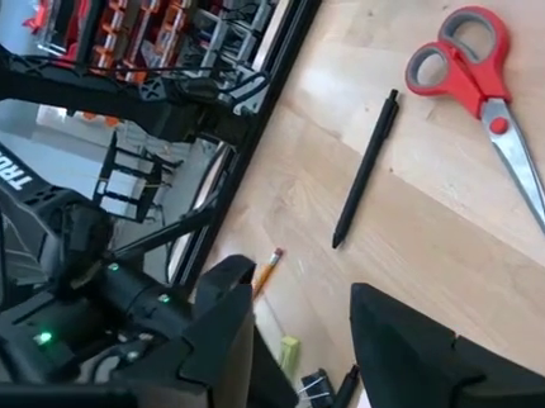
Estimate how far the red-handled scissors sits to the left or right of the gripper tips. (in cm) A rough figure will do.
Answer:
13 cm to the right or so.
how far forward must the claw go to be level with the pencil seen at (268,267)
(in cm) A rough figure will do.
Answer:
33 cm in the pointing direction.
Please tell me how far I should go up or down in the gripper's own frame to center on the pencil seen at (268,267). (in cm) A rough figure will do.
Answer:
The gripper should go 15 cm down.
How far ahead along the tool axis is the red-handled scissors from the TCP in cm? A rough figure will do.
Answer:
Looks like 19 cm.
